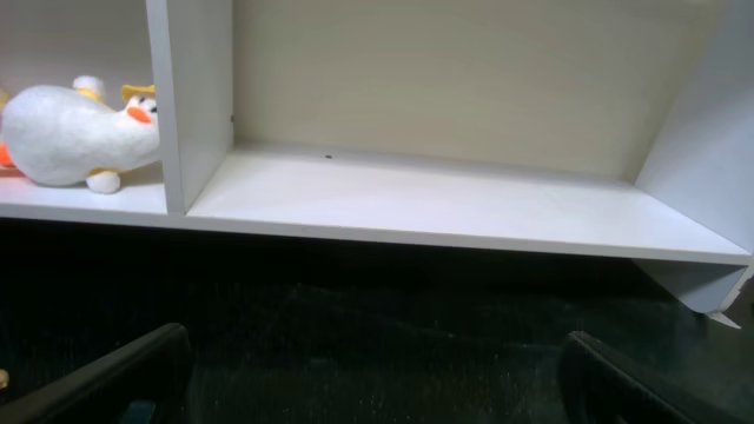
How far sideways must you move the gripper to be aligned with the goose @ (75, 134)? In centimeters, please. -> 23.1cm to the left
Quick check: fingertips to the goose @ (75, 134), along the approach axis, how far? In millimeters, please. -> roughly 207mm
